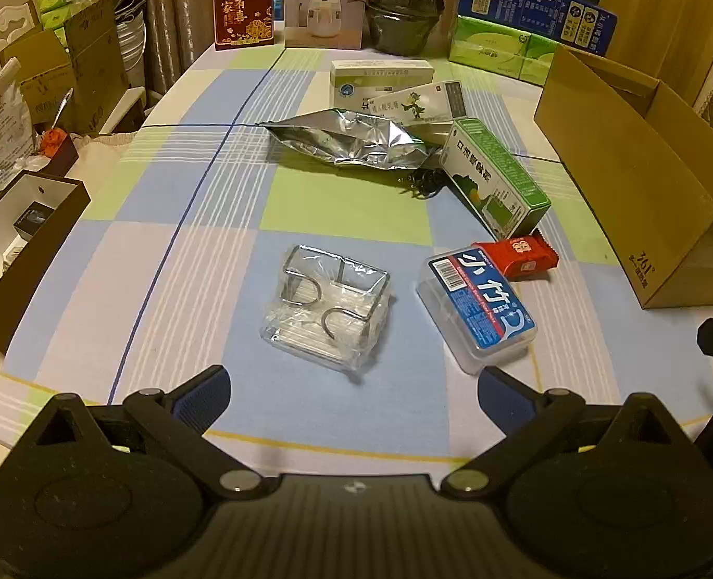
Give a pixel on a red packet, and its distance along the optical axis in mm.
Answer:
[519,256], 282 mm

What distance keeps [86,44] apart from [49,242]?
70.9 cm

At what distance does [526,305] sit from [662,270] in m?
0.137

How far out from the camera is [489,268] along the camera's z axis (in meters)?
0.261

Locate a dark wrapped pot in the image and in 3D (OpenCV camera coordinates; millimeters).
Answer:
(404,1), at (76, -442, 476)

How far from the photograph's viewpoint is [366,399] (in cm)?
23.1

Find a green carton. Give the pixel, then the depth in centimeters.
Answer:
(496, 178), 29.5 centimeters

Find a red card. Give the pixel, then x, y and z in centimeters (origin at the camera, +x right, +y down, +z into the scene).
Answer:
(244, 4), at (-17.9, -45.3, 47.9)

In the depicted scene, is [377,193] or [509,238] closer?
[509,238]

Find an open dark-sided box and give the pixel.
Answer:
(9,251)

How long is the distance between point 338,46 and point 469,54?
22.1cm

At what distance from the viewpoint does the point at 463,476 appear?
0.202 feet

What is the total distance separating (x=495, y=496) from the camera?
58 millimetres

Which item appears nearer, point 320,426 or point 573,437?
point 573,437

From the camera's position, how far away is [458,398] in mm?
236

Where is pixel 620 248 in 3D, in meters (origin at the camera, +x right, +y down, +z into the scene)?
(0.262, -0.038, 0.321)

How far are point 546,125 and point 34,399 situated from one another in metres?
0.623

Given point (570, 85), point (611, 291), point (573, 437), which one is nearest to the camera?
point (573, 437)

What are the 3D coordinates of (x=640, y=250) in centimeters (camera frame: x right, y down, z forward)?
(26.3, -3.4, 28.8)

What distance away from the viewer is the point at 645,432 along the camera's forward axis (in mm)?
72

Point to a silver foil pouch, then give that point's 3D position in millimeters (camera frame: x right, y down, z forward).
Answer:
[352, 139], at (-3, -141, 349)

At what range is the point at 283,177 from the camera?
35.3cm

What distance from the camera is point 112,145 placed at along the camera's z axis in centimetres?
79.8
